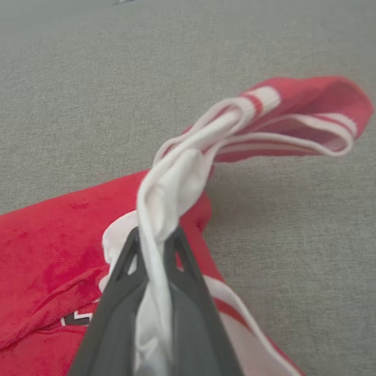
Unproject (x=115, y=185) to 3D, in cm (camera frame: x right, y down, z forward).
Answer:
(-4.8, -0.2, 19.9)

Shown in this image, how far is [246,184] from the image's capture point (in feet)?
0.643

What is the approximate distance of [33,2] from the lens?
0.589 metres

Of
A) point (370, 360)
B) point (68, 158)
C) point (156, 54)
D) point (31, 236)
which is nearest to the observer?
point (370, 360)

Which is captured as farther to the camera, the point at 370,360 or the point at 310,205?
the point at 310,205

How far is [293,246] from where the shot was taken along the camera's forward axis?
176 mm

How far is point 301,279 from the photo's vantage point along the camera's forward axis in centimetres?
16.8

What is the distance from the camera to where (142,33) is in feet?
0.986

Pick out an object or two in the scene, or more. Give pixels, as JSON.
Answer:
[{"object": "white cloth", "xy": [176, 176]}, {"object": "striped cuff", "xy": [301, 121]}]

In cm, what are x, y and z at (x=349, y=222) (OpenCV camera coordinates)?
(8.8, 1.9, 17.8)

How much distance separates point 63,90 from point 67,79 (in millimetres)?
17

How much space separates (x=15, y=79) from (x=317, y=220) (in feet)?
0.996

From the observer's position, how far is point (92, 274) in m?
0.169

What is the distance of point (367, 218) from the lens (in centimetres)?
17.8

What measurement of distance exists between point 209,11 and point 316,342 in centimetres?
29.3

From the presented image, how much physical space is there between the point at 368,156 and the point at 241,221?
87mm

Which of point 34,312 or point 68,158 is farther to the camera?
point 68,158

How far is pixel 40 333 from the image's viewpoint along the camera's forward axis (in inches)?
6.33
